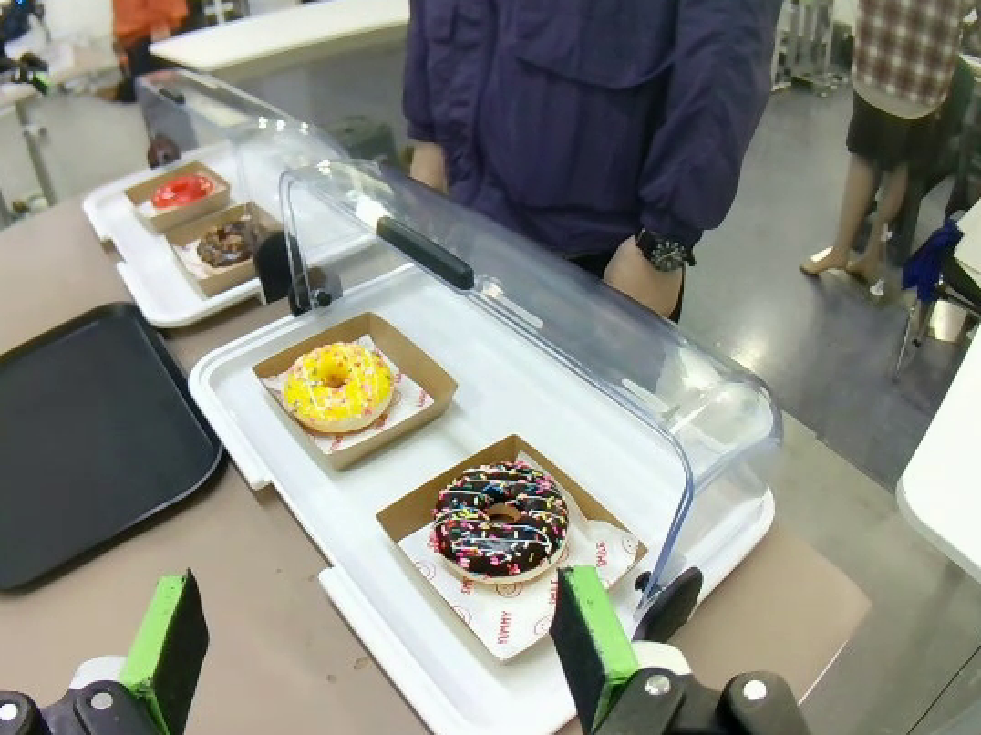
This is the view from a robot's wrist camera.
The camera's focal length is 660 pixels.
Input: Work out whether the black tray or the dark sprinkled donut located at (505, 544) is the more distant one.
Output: The black tray
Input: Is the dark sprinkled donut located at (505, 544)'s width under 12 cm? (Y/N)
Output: Y
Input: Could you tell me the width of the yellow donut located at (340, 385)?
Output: 9.4 cm
